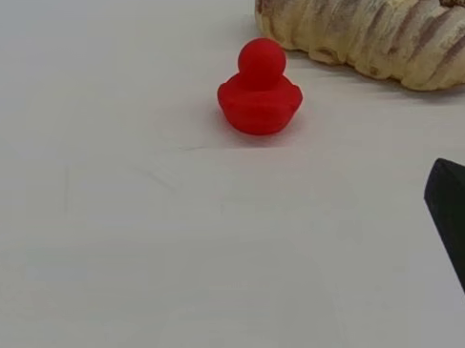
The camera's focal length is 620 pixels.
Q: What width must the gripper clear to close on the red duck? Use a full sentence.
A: A grasp on the red duck requires a jaw opening of about 38 millimetres.
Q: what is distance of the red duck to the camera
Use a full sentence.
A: From where the picture was taken, the red duck is about 331 millimetres away.
